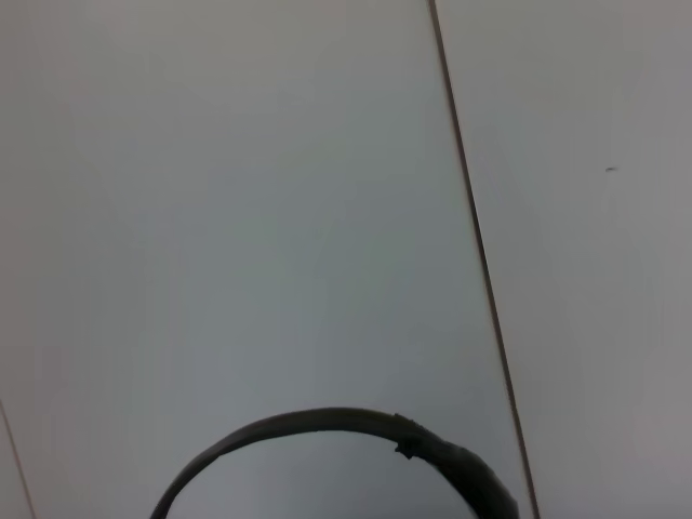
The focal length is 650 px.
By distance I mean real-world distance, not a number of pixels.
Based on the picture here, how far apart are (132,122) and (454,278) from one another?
23.3cm

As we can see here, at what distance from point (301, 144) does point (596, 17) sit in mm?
175

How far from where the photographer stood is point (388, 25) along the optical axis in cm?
36.8

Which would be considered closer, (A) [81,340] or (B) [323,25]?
(B) [323,25]

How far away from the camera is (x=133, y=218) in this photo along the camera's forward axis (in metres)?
0.446

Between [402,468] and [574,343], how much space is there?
135 millimetres

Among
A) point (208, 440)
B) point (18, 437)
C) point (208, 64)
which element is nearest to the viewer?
point (208, 64)

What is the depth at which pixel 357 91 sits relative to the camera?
381 mm

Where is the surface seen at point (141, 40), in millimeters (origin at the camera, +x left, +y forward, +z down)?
(135, 419, -140)

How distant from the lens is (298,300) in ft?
1.375

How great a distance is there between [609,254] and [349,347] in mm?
163

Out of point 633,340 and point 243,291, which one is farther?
point 243,291

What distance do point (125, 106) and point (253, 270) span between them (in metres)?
0.136

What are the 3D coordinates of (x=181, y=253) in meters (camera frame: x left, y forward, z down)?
(0.116, 0.440, -0.005)

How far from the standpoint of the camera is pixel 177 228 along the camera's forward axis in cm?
43.7

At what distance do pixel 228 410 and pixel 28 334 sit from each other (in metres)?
0.169

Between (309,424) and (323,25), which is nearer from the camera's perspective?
(323,25)

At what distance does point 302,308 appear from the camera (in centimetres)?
42.0

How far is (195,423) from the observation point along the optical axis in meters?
0.462

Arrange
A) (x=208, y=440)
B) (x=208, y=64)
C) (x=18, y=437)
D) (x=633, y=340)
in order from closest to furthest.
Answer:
(x=633, y=340)
(x=208, y=64)
(x=208, y=440)
(x=18, y=437)

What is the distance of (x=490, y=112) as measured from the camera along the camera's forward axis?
360 millimetres

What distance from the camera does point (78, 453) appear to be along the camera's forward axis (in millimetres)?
500

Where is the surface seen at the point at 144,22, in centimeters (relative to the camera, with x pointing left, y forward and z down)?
(13.2, 41.6, -15.0)
